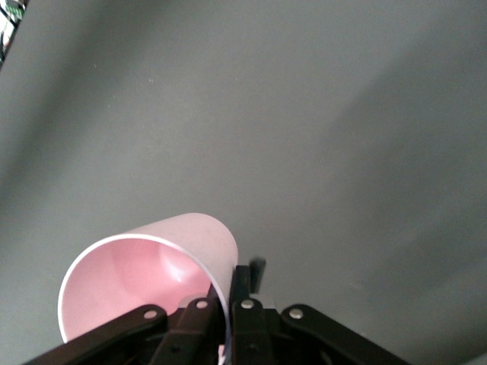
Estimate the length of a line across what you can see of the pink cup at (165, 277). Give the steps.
True span ≈ 7.6 cm
Edge pixels: (65, 276), (231, 278)
Apparent span = √((231 − 65)² + (278 − 276)²) = 166 px
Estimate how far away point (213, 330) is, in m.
0.113
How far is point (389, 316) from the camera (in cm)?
65.7
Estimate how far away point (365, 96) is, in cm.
50.6
